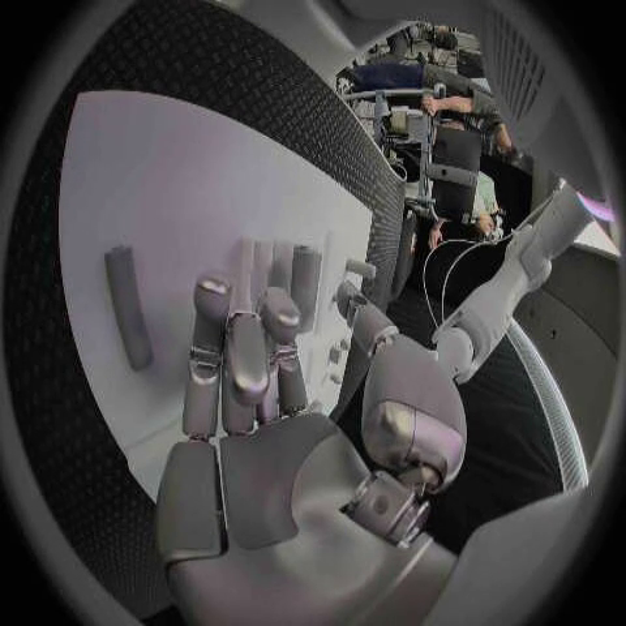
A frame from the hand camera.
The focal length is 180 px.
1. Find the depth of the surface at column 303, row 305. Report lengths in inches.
~5.7 in
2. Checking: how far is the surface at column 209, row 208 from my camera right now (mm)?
~91 mm
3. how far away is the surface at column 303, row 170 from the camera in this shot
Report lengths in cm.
~14.3 cm
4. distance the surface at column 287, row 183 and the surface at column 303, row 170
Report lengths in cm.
~2.4 cm
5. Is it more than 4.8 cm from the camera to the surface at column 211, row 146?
Yes
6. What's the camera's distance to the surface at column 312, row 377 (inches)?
~10.3 in
